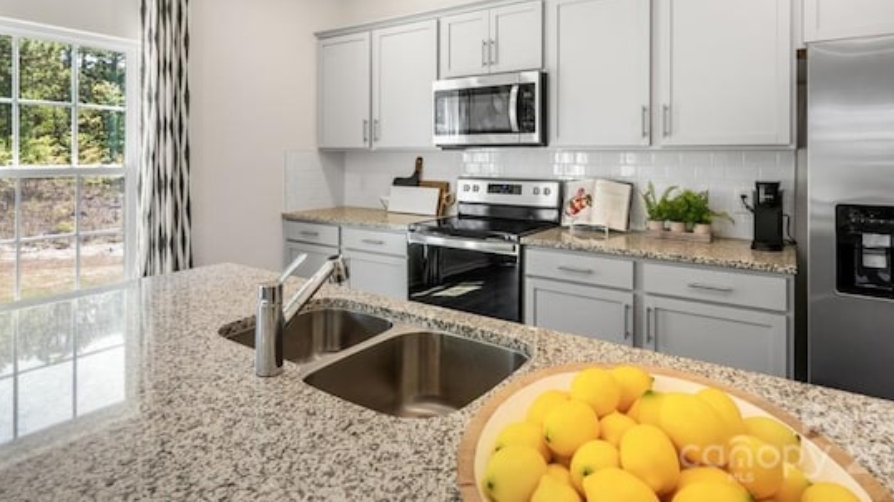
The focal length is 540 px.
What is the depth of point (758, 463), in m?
0.534
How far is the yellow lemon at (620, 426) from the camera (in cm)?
60.7
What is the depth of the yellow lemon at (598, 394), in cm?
66.9
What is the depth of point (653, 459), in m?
0.530
